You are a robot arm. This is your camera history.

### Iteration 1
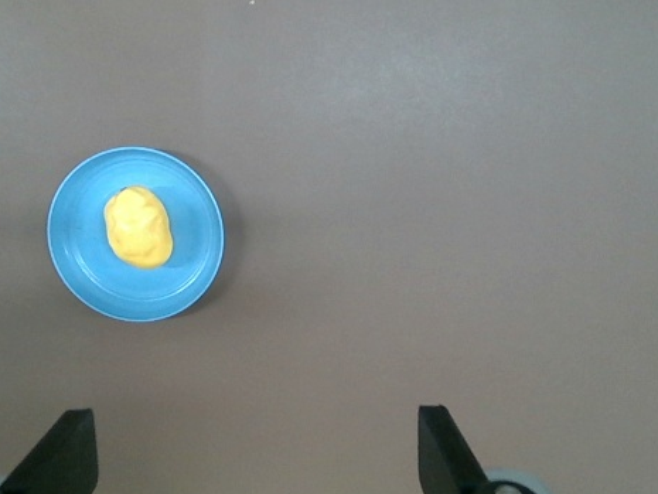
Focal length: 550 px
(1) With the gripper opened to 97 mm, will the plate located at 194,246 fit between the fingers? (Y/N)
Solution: N.

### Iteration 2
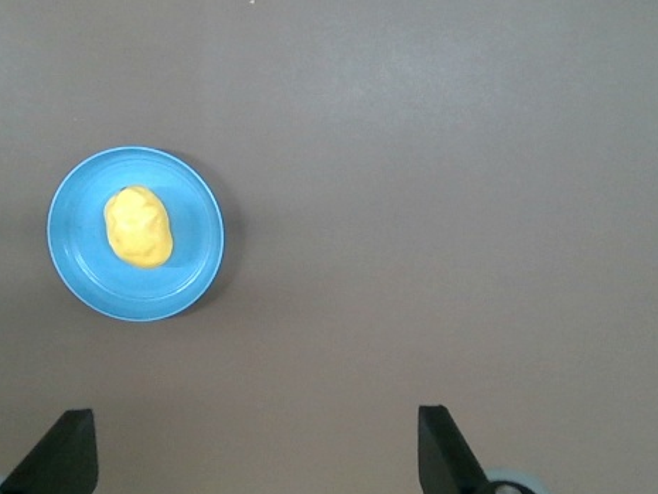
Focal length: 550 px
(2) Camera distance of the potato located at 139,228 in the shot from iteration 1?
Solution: It's roughly 573 mm from the lens.
